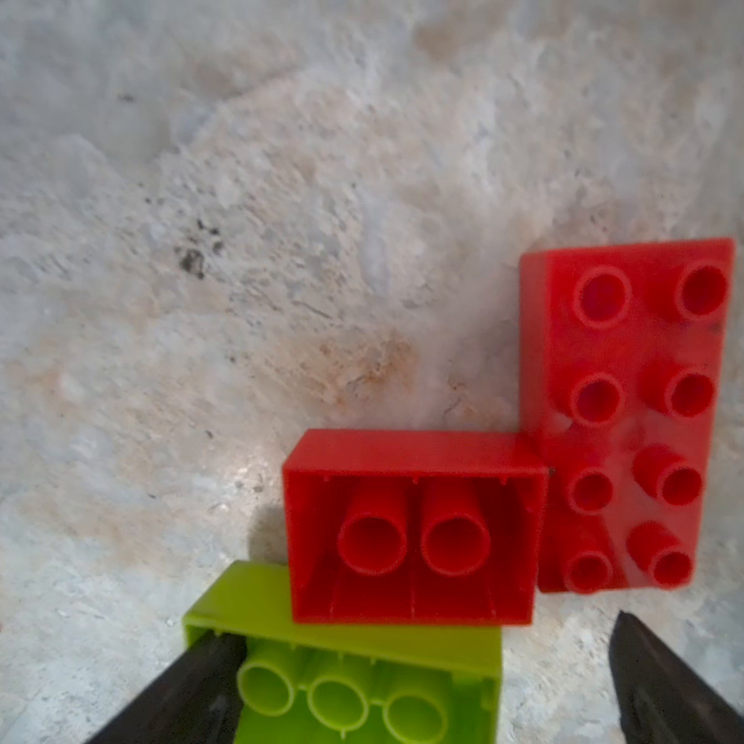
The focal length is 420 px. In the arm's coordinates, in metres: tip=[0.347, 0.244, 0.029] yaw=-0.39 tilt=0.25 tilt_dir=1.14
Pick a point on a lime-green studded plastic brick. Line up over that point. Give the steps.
Lime-green studded plastic brick: at (330, 683)
Where the gripper would land: (424, 587)
Error right in the image ≈ -0.020 m
Error up in the image ≈ -0.008 m
Image right, in the arm's axes = (cos(yaw), sin(yaw)) = (cos(-0.39), sin(-0.39)) = (0.925, -0.380)
Image up, in the arm's axes = (-sin(yaw), cos(yaw)) = (0.380, 0.925)
Move = error right · image right + error up · image up = -0.020 · (0.925, -0.380) + (-0.008) · (0.380, 0.925) = (-0.022, 0.000) m
New position = tip + move = (0.347, 0.244) + (-0.022, 0.000) = (0.325, 0.244) m
Distance to move = √((-0.022)² + 0.000²) = 0.022 m
Already lined up (within 0.02 m)? 0.022 ≥ 0.02, so no
